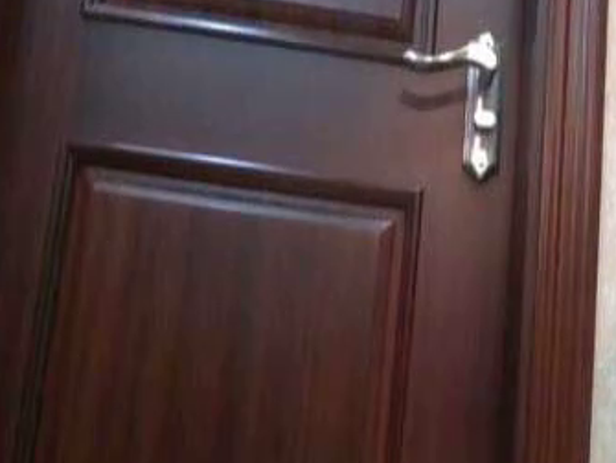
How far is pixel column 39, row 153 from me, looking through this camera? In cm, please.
Estimated at 86.8 cm.
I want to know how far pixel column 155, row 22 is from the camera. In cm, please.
Close to 88.2 cm.
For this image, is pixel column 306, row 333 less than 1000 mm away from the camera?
Yes
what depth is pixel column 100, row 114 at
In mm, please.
Roughly 867 mm.
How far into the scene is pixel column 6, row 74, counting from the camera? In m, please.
Estimated at 0.895 m.
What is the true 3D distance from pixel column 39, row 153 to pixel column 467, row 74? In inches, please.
roughly 22.2 in
